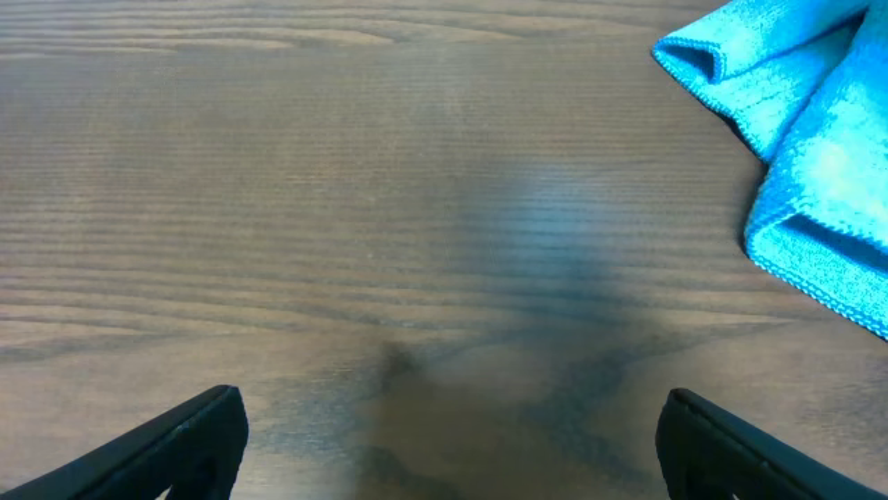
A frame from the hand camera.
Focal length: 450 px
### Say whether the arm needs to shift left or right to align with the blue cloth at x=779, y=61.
right

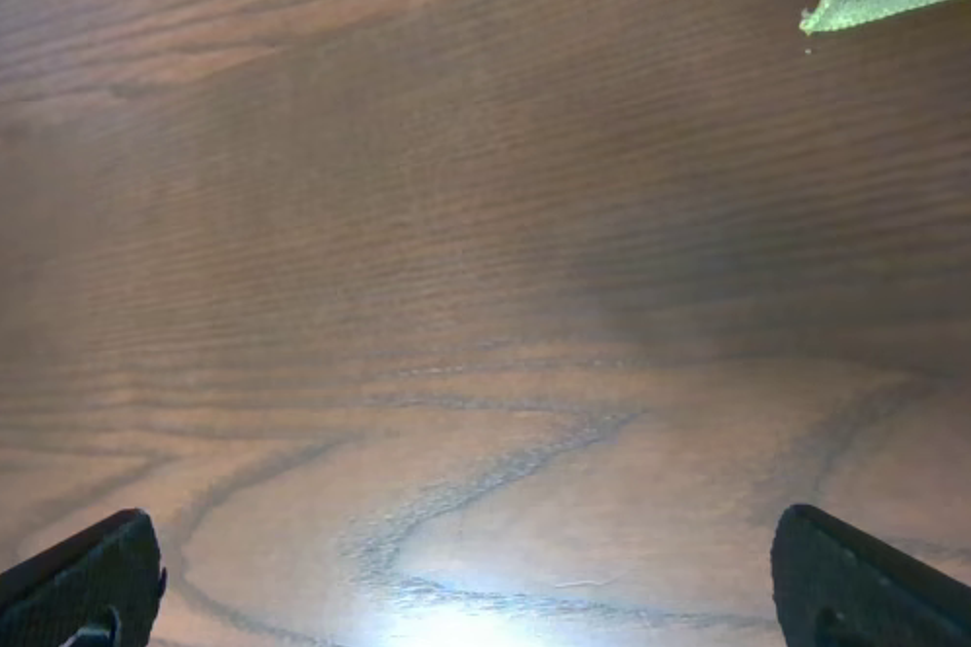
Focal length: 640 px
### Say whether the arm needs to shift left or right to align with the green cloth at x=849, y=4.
right

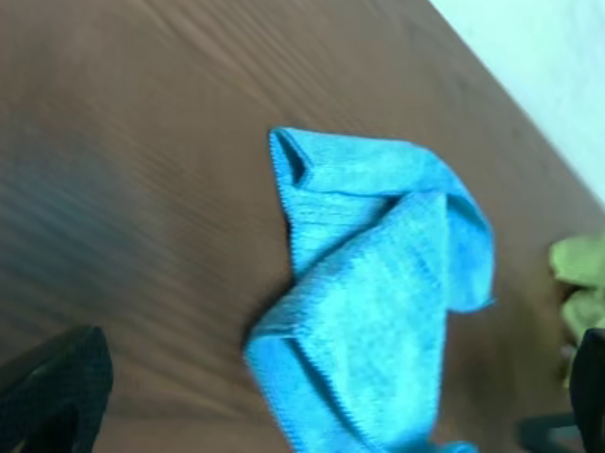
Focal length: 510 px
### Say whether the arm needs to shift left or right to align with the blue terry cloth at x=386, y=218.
right

